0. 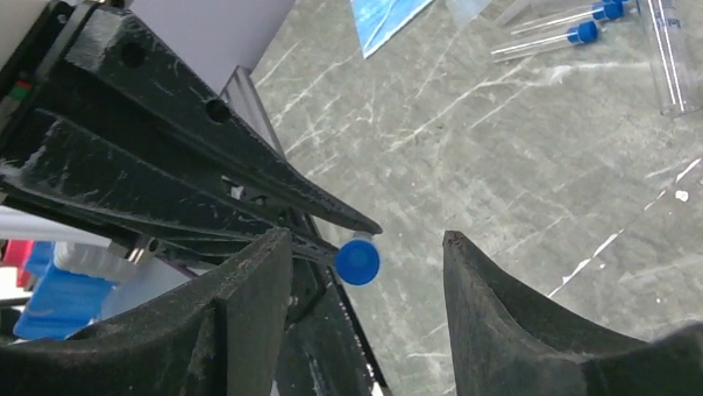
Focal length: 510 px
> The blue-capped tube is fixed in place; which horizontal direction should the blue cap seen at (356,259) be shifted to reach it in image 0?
right
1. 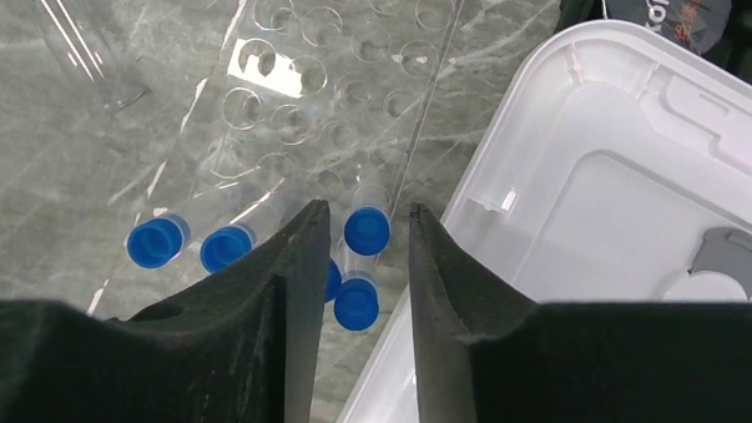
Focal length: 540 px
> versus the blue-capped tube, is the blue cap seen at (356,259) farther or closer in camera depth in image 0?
closer
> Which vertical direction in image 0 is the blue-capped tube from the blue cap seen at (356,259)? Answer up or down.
up
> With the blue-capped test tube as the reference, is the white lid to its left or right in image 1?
right
